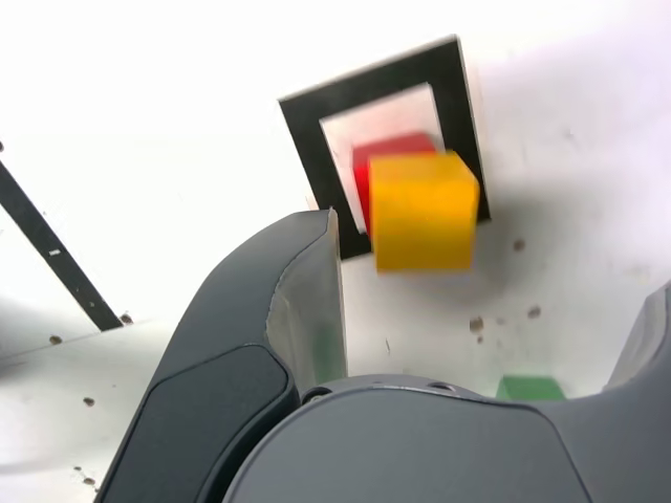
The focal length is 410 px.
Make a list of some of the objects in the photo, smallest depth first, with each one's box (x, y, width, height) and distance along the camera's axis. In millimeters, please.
- yellow cube: [369, 152, 110, 118], 163 mm
- black square frame: [280, 37, 211, 222], 209 mm
- red cube: [352, 132, 84, 104], 213 mm
- green block: [496, 376, 69, 25], 305 mm

